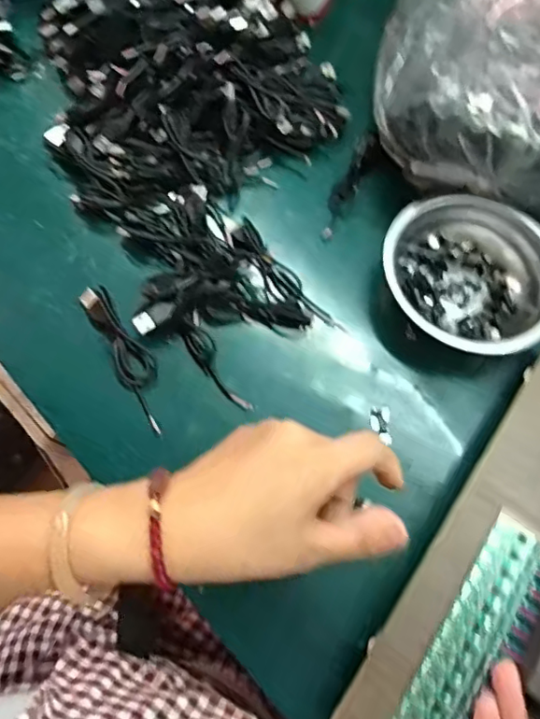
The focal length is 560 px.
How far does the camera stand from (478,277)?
18.06 inches

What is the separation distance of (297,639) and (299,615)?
1.4cm

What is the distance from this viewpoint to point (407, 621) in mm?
354

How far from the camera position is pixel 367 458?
0.300 m

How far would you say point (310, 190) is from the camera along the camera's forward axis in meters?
0.484

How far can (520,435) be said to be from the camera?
0.392 metres

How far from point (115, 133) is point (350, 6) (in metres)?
0.329

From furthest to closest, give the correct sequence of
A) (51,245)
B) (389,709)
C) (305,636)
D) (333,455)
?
(51,245)
(305,636)
(389,709)
(333,455)

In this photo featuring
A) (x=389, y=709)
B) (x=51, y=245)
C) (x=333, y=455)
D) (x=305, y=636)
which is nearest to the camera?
(x=333, y=455)

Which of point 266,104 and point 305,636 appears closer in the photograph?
point 305,636

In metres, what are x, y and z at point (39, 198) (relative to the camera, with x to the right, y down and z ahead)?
(-0.197, -0.139, 0.451)

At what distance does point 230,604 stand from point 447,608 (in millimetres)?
135

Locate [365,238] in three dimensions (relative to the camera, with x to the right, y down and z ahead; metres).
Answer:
(0.080, -0.106, 0.478)

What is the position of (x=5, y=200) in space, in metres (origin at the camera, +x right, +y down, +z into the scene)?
(-0.227, -0.138, 0.452)

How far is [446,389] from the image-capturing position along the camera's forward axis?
0.432 meters

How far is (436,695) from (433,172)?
1.125 feet

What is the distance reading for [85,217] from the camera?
44.5 cm

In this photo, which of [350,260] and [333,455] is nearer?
[333,455]

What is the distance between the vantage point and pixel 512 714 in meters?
0.324

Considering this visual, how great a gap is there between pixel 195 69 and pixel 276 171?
11.1cm

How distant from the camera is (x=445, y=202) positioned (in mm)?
437

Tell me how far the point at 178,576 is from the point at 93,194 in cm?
31.3

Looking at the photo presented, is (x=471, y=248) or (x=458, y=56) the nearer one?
(x=458, y=56)
